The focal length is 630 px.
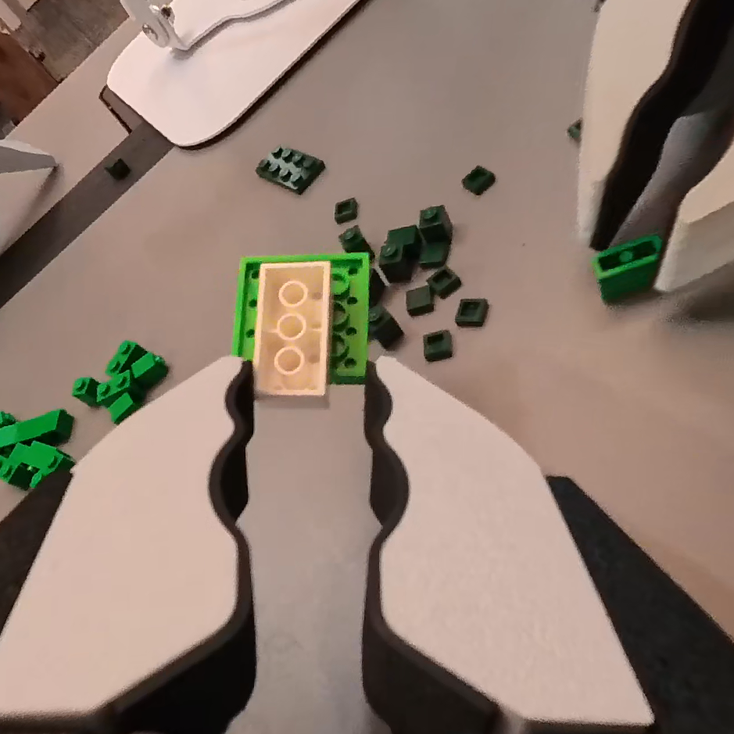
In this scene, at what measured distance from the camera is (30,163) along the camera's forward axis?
1.186 feet

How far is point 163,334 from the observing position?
0.249m

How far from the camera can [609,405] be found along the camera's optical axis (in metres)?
0.161

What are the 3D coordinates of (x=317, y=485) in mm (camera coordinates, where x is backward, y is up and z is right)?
(-182, -36, -15)

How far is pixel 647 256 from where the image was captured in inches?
6.77

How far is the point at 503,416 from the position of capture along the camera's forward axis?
17.1 centimetres

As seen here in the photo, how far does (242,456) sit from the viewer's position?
0.101 meters

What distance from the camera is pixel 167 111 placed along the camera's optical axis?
0.338m

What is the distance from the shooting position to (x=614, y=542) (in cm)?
8.6

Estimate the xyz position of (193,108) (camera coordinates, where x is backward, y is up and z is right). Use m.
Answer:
(-0.326, 0.132, -0.091)

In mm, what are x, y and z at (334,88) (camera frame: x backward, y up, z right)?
(-286, 121, -16)

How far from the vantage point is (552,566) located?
0.265 ft
